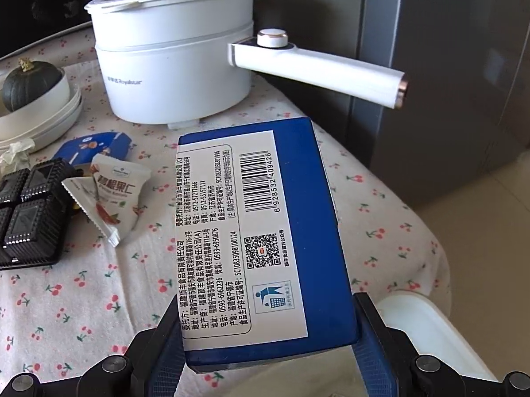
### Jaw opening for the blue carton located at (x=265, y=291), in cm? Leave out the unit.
5.2

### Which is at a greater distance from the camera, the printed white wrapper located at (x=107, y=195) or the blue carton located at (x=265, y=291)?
printed white wrapper

